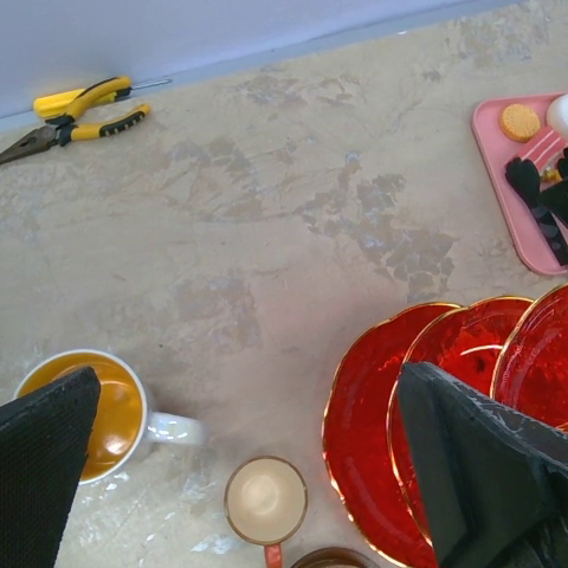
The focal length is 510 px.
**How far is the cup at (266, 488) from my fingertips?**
The separation between the fingertips and the cup at (266, 488) measures 11.3 in.

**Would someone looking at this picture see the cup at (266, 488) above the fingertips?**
No.

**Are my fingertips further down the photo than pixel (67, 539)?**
No.

